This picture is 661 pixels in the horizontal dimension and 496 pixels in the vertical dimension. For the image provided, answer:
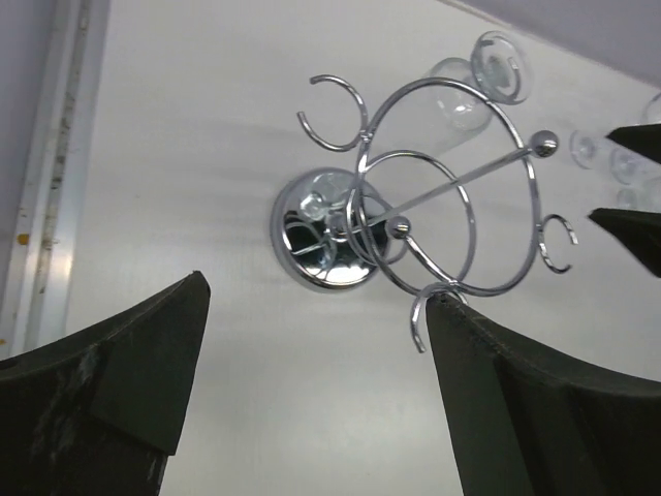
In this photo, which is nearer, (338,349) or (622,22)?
(338,349)

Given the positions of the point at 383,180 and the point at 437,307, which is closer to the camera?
the point at 437,307

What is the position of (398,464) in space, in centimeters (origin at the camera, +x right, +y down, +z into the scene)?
(7.7, 25.2, 47.8)

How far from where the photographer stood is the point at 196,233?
424 mm

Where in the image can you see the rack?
[413,207]

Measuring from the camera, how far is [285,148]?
1.558 feet

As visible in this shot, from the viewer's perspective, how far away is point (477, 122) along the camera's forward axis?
0.325 meters

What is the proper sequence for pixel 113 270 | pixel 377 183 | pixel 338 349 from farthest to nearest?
pixel 377 183
pixel 338 349
pixel 113 270

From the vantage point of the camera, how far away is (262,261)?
1.468ft

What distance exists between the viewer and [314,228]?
46.0 centimetres

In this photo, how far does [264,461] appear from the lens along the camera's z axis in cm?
42.1

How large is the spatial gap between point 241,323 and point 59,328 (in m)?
0.167

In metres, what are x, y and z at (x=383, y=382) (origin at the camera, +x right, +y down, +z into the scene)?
(0.061, 0.156, 0.485)

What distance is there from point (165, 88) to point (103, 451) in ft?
1.417

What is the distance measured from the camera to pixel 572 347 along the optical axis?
612mm

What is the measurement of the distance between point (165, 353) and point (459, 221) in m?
0.505

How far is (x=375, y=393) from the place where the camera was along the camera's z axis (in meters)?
0.479

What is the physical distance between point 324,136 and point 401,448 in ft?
1.275
